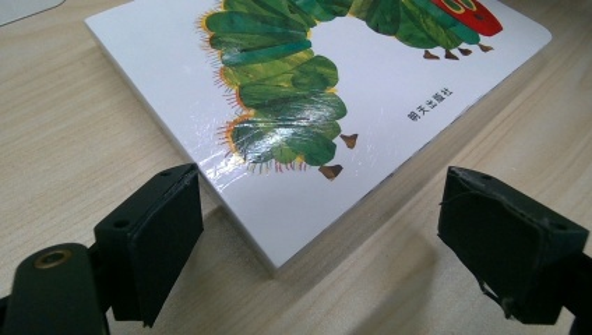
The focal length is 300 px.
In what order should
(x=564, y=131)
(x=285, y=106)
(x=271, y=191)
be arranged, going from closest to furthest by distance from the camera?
(x=271, y=191), (x=285, y=106), (x=564, y=131)

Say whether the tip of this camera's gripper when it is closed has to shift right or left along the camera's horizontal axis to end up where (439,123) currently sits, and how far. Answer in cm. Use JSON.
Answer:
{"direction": "right", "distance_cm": 4.4}

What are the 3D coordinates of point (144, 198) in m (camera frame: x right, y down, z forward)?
(-0.034, 0.007, 0.067)

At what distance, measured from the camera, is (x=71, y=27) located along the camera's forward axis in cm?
14.5

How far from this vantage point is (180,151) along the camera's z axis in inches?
3.72

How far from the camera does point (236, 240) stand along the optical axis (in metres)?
0.101

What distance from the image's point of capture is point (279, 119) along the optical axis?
0.105 m

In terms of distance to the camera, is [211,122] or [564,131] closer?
[211,122]

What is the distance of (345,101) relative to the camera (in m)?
0.103

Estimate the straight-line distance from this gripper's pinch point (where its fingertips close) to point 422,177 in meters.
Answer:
0.040

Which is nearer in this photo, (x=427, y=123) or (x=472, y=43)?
(x=427, y=123)

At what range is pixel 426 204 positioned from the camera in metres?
0.113

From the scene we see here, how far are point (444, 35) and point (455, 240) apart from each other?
101 millimetres

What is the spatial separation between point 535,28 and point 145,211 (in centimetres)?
18.9

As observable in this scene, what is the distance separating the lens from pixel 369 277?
0.324 feet

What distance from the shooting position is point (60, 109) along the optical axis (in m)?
0.121

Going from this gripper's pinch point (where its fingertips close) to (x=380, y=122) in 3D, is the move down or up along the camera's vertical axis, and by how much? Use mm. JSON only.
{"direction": "up", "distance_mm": 23}

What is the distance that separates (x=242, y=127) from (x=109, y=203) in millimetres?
54

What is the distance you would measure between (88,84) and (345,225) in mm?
122

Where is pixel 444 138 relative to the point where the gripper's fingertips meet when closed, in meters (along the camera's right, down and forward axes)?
(0.054, -0.020, 0.015)

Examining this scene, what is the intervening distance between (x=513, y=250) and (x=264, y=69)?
3.83 inches

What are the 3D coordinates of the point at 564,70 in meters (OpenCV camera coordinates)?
(0.140, -0.051, 0.157)

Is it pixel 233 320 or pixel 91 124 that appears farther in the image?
pixel 91 124

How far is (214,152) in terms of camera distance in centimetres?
9.0

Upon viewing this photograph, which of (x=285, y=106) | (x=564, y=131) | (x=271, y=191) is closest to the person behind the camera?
(x=271, y=191)

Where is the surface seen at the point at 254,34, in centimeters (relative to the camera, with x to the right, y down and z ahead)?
(-1.7, -5.6, 12.7)

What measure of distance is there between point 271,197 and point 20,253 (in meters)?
0.082
